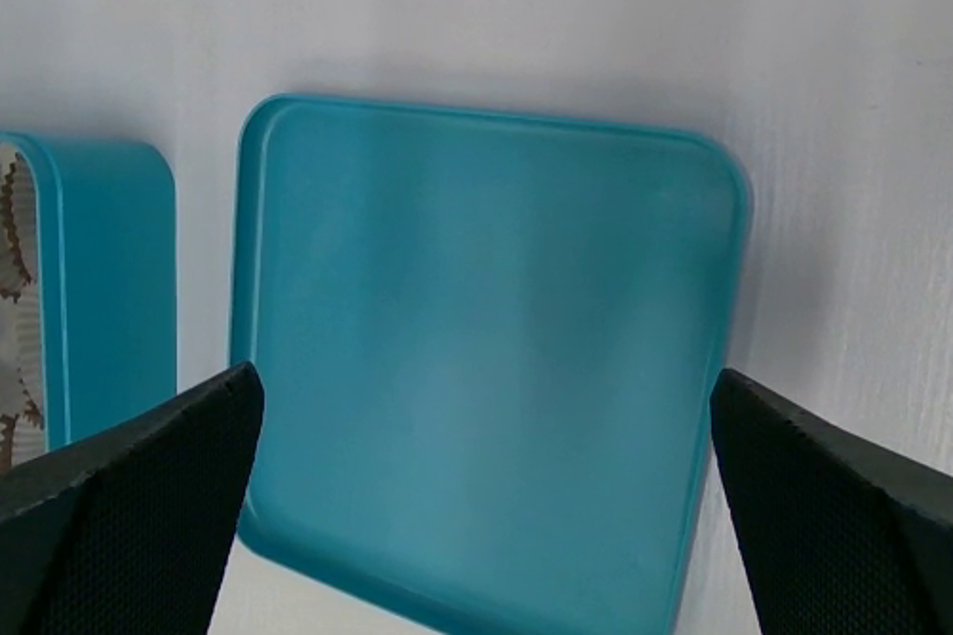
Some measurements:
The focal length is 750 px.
Project the fingertip-to-lid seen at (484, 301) vector onto the approach axis: how long is it?
A) 133 mm
B) 82 mm
Answer:
B) 82 mm
